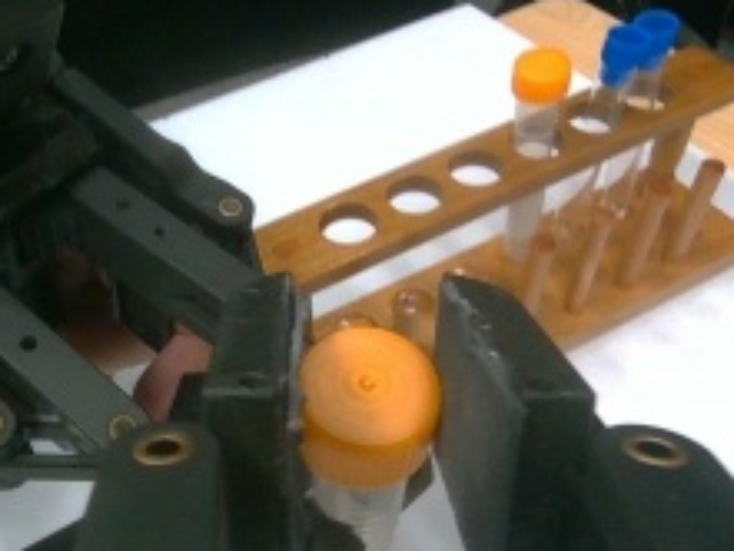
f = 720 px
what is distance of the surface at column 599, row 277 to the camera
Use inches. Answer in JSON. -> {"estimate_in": 13.7}
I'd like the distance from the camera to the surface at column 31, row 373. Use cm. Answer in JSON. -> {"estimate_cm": 11.9}
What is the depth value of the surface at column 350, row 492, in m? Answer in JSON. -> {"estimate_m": 0.095}
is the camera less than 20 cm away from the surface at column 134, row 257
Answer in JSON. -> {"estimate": true}
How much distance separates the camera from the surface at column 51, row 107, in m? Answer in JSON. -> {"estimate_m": 0.153}
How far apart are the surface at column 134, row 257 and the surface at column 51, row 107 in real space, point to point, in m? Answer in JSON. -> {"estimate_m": 0.039}
